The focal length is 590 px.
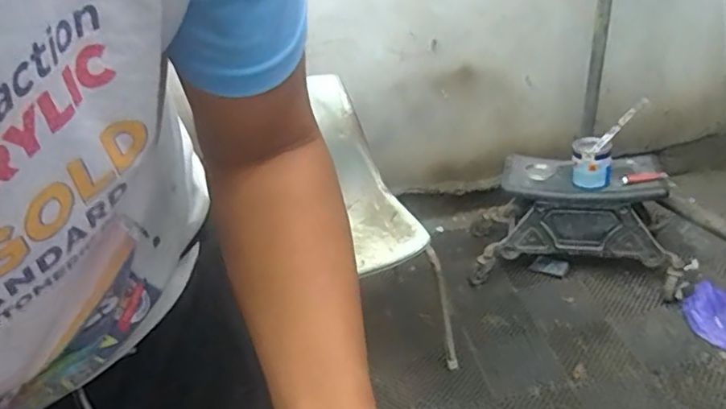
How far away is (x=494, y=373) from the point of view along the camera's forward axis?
1560mm

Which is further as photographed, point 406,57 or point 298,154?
point 406,57

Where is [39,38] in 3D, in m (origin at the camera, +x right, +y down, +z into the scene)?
(-0.126, -0.065, 0.228)

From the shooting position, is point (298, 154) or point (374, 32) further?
point (374, 32)

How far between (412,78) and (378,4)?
300 mm

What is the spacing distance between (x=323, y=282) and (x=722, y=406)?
1.400 meters

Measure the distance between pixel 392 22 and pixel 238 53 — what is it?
1.947 meters

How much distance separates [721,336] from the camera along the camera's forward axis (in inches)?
60.47

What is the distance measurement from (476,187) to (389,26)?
761mm

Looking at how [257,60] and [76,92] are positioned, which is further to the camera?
[257,60]

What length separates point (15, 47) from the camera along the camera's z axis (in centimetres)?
21.9

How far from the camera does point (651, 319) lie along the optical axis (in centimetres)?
165.5

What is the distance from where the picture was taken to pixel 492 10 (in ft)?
6.925

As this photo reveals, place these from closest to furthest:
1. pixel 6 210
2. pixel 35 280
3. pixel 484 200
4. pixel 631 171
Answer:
1. pixel 6 210
2. pixel 35 280
3. pixel 631 171
4. pixel 484 200

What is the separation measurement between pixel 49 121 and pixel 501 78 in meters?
2.143

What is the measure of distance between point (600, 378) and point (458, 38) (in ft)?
4.199

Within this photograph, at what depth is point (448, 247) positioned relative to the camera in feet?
6.674

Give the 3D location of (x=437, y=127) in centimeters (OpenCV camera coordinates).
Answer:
(29.4, -30.4, 231.2)

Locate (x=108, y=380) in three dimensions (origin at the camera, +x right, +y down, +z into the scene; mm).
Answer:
(-212, 147, 488)

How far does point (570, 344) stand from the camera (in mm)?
1604

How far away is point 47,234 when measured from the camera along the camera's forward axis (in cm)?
26.0

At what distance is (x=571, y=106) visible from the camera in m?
2.230

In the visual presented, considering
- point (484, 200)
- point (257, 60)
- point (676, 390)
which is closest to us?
point (257, 60)
